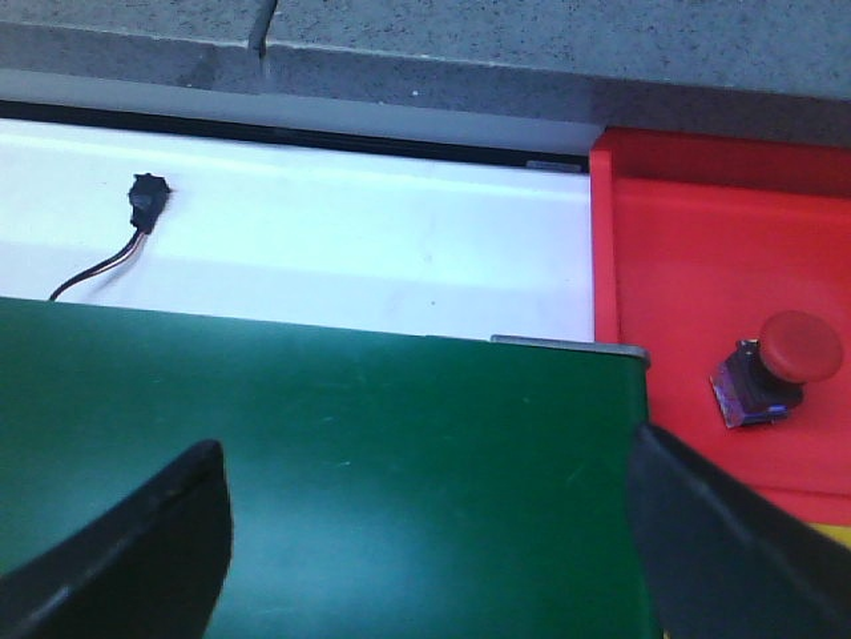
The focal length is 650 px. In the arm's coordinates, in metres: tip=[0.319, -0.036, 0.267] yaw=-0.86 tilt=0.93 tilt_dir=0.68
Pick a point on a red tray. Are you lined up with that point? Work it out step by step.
Red tray: pixel (722, 233)
Spot straight below the gripper: (425, 623)
Offset right in the picture ~ 0.202 m
Offset up in the picture ~ 0.239 m
Picture right, in the arm's axes = (cos(yaw), sin(yaw)) = (cos(-0.86), sin(-0.86)) = (0.652, -0.758)
Picture up, in the arm's axes = (-sin(yaw), cos(yaw)) = (0.758, 0.652)
Move = offset right * picture right + offset up * picture up = 0.202 * (0.652, -0.758) + 0.239 * (0.758, 0.652) = (0.313, 0.003) m
Target = tip + move = (0.319, -0.036) + (0.313, 0.003) = (0.632, -0.033) m
Length of the move = sqrt(0.313**2 + 0.003**2) = 0.313 m
Lined up (within 0.02 m)? 0.313 >= 0.02, so no
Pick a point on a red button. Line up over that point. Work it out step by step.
Red button: pixel (799, 345)
Spot straight below the gripper: (425, 623)
Offset right in the picture ~ 0.179 m
Offset up in the picture ~ 0.116 m
Picture right, in the arm's axes = (cos(yaw), sin(yaw)) = (cos(-0.86), sin(-0.86)) = (0.652, -0.758)
Picture up, in the arm's axes = (-sin(yaw), cos(yaw)) = (0.758, 0.652)
Move = offset right * picture right + offset up * picture up = 0.179 * (0.652, -0.758) + 0.116 * (0.758, 0.652) = (0.205, -0.060) m
Target = tip + move = (0.319, -0.036) + (0.205, -0.060) = (0.524, -0.096) m
Length of the move = sqrt(0.205**2 + (-0.060)**2) = 0.214 m
Lined up to begin with (within 0.02 m)? 0.214 >= 0.02, so no
